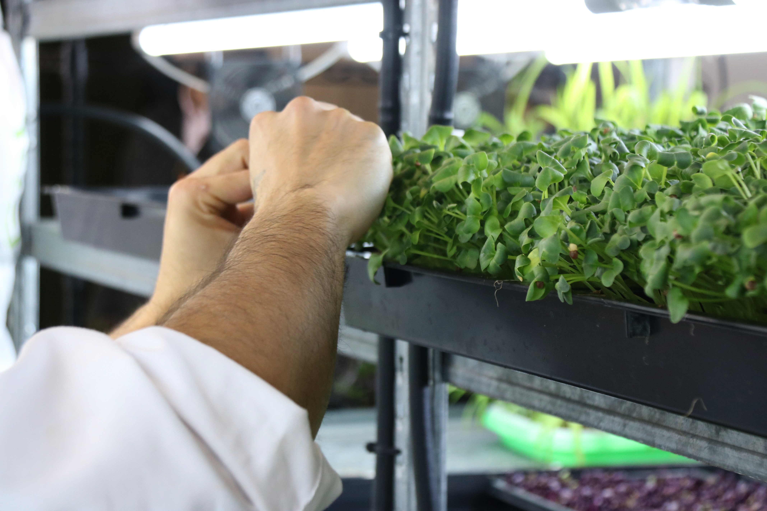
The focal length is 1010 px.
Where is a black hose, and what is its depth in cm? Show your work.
Location: (132, 125)
Edge pixels: (41, 105), (199, 163)
Apparent span = √((199 − 41)² + (163 − 105)²) = 168 px
Physical span ≈ 23.7 cm
Distance from the camera = focal length × physical span / apparent span = 1010 × 23.7 / 168 = 142.5 cm
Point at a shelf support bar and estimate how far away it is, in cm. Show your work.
Location: (29, 209)
Edge pixels: (18, 349), (34, 39)
Apparent span = √((34 − 18)² + (349 − 39)²) = 310 px
Physical span ≈ 41.7 cm
Distance from the camera = focal length × physical span / apparent span = 1010 × 41.7 / 310 = 135.9 cm
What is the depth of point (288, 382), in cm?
71.6
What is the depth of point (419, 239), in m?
0.795
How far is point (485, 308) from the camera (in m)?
0.749
